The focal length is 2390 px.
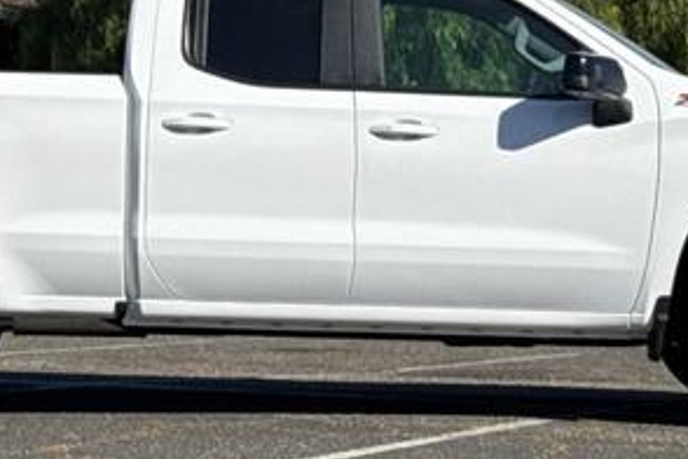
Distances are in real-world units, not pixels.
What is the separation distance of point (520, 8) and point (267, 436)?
216 centimetres

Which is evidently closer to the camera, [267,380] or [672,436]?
[672,436]

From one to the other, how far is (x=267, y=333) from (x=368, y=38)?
4.41 ft

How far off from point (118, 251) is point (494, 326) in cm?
163

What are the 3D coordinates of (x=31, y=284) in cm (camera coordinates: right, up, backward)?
(-133, -23, -1017)

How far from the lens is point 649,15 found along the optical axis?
30026mm

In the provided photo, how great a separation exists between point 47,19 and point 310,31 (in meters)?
19.6

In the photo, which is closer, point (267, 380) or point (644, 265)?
point (644, 265)

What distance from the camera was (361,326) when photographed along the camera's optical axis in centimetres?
1017

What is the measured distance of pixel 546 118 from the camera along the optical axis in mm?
10118

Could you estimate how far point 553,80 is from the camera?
1020 cm

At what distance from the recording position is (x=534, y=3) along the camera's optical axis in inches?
408

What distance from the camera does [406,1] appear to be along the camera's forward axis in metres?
10.5

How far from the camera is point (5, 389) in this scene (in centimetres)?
1181

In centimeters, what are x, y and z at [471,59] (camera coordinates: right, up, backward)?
(55, 73, -1035)

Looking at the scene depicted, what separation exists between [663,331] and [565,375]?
9.91 ft

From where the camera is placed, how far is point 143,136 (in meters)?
10.1

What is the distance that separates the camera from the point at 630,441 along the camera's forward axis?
9.87 meters

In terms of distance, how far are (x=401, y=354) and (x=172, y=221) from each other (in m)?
4.81

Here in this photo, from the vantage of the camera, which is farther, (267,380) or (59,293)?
(267,380)

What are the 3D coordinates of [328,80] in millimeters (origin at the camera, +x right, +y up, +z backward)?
(-65, 634, -10212)
